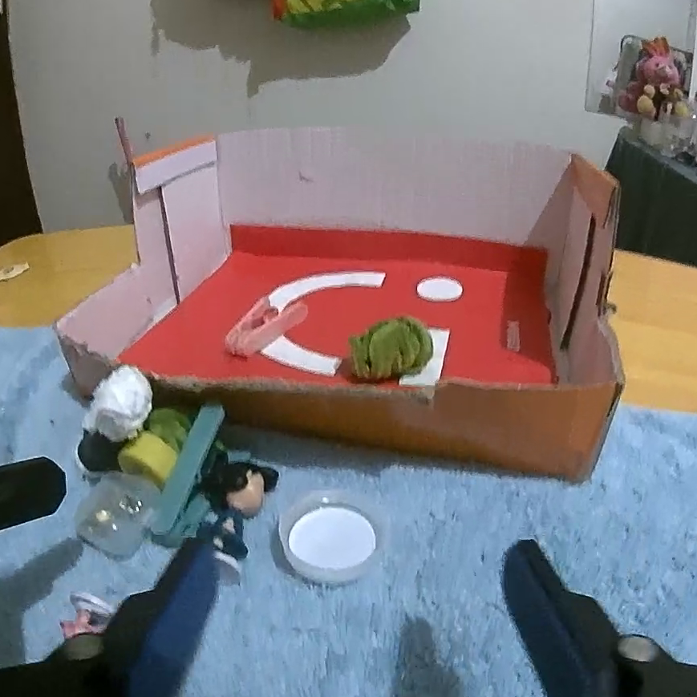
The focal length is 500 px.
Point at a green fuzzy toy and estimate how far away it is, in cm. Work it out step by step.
Pixel: (394, 346)
Opposite edges: (350, 359), (430, 339)
Apparent size = √((430 - 350)² + (359 - 339)²) = 82 px
True size ≈ 4.3 cm
Distance = focal length · true size / apparent size = 500 · 4.3 / 82 = 26.2 cm
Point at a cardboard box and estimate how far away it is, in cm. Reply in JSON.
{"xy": [296, 187], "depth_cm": 36.0}
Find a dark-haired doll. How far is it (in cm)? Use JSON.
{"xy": [233, 488], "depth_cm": 18.8}
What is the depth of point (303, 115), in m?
1.14
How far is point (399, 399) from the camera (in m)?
0.18
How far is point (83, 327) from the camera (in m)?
0.25
